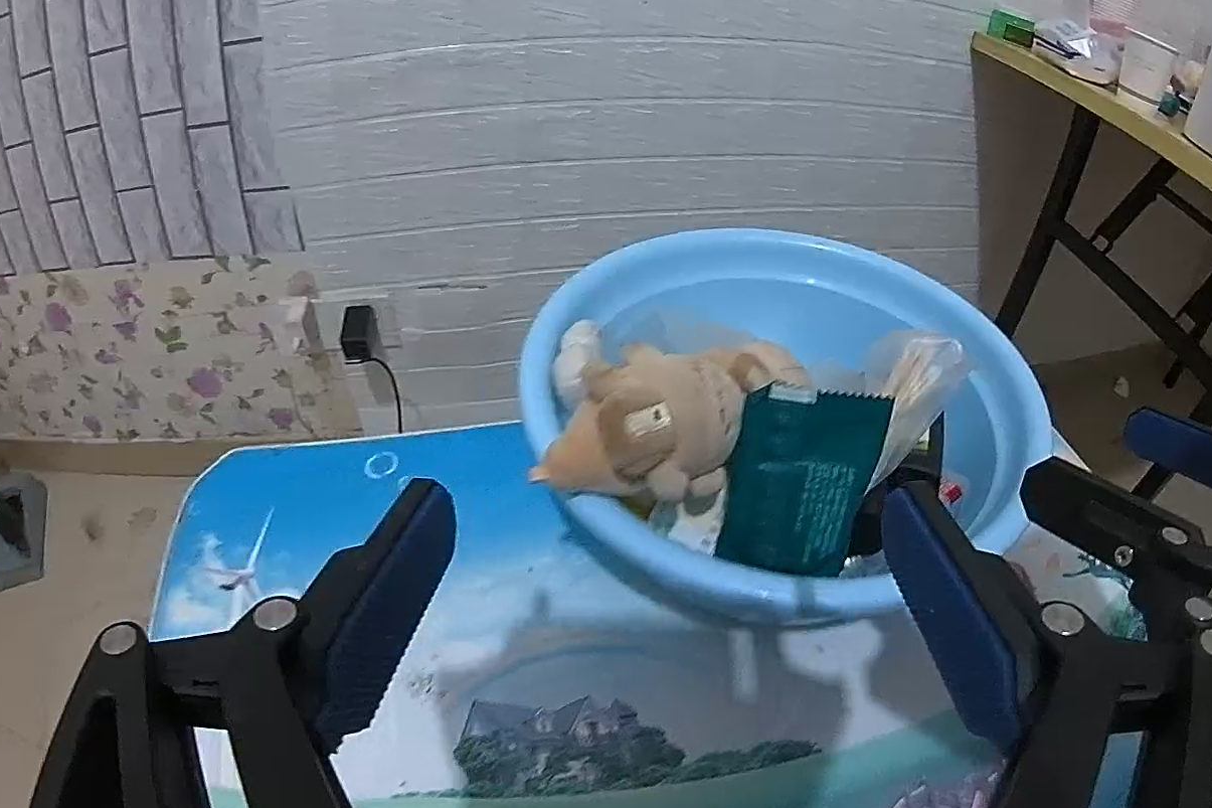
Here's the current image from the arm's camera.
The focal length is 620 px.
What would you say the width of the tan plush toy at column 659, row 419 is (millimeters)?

55

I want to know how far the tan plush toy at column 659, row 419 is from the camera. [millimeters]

186

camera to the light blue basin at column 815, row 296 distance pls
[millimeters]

379

